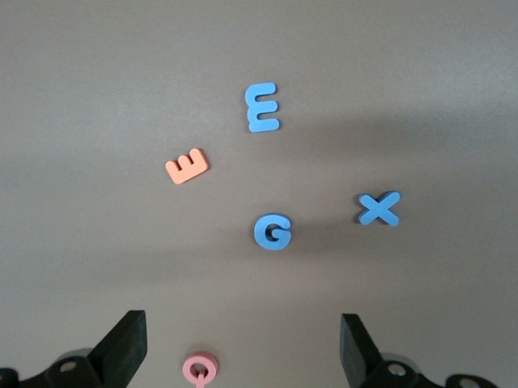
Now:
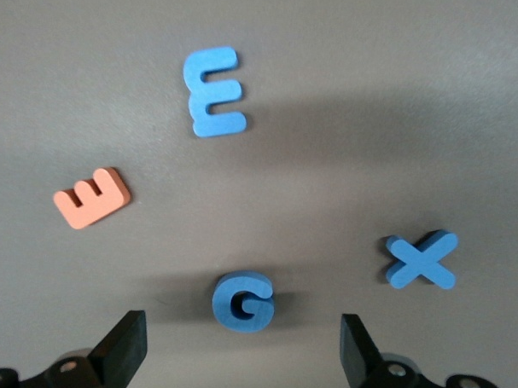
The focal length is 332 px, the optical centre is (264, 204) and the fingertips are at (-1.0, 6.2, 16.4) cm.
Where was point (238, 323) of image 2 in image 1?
[269, 244]
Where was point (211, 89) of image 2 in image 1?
[260, 105]
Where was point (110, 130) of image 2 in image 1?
[199, 127]
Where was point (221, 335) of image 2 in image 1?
[259, 251]
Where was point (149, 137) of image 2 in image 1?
[222, 131]
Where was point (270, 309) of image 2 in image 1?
[289, 235]
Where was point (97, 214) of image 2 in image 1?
[189, 175]
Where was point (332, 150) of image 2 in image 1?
[328, 142]
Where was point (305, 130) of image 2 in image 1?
[313, 130]
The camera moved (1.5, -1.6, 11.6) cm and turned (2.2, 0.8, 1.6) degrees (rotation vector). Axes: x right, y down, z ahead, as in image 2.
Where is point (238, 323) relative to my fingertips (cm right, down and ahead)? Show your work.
Match in image 1: (269, 244)
Lens distortion: small
With the camera's turn undone = (269, 244) rotated by (-2.2, -0.8, -1.6) degrees = (266, 257)
Disparity in y = 257 − 323 = -66 px
Pixels from centre = 257 − 204 = 53 px
Depth = (focal length × move down − pixels from centre × move ahead) ÷ disparity = (332 × (-1.6) − 53 × 11.6) ÷ (-66) = (-531.2 − 614.8) ÷ (-66) = -1146 ÷ (-66) = 17.4 cm
Right of the camera = (x − centre x) × depth ÷ focal length = (238 − 264) × 17.4 ÷ 332 = -1.4 cm
Down from the camera = (y − centre y) × depth ÷ focal length = (323 − 204) × 17.4 ÷ 332 = 6.2 cm
From the fingertips = (right, down, depth) − fingertips = (-1.4, 6.2, 17.4) − (-1.0, 6.2, 16.4) = (-0.4, 0.0, 1.0) cm
If I closed now, would that point be between the fingertips? maybe
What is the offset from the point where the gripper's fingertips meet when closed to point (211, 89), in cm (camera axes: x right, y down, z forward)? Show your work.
Match in image 1: (260, 105)
Lens distortion: small
With the camera's turn undone = (260, 105) rotated by (-2.2, -0.8, -1.6) degrees = (253, 119)
Disparity in x = 253 − 211 = 42 px
Pixels from centre = 253 − 264 = -11 px
Depth = (focal length × move right − pixels from centre × move ahead) ÷ disparity = (332 × 1.5 − (-11) × 11.6) ÷ 42 = (498 − (-127.6)) ÷ 42 = 625.6 ÷ 42 = 14.9 cm
Right of the camera = (x − centre x) × depth ÷ focal length = (211 − 264) × 14.9 ÷ 332 = -2.4 cm
Down from the camera = (y − centre y) × depth ÷ focal length = (89 − 204) × 14.9 ÷ 332 = -5.2 cm
From the fingertips = (right, down, depth) − fingertips = (-2.4, -5.2, 14.9) − (-1.0, 6.2, 16.4) = (-1.4, -11.4, -1.5) cm
If I closed now, would that point be between the fingertips? no
